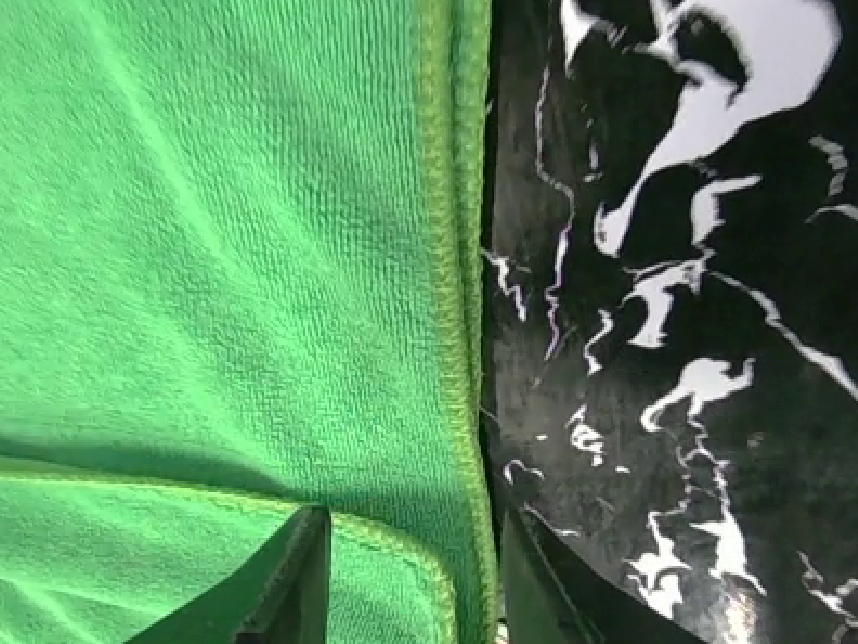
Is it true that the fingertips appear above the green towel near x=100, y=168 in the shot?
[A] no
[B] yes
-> A
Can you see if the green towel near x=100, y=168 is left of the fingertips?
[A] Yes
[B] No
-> A
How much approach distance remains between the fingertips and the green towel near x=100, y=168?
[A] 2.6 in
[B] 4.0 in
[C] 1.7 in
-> A
